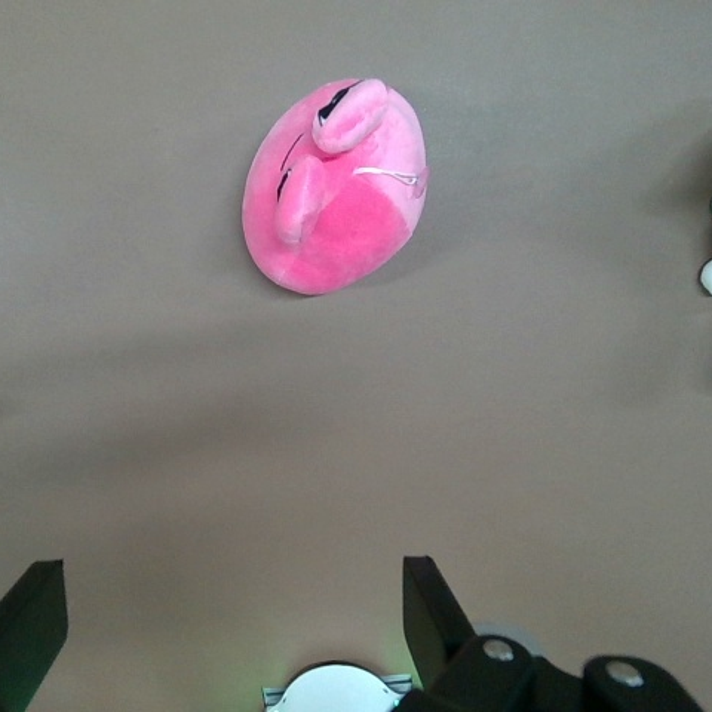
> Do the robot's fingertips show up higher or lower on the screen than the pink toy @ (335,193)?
lower
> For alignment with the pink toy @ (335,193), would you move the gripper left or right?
right
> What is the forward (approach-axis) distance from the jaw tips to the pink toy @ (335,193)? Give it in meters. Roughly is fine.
0.30 m
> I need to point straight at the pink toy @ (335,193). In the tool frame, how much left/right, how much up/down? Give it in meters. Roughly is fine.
right: 0.06 m, up: 0.15 m
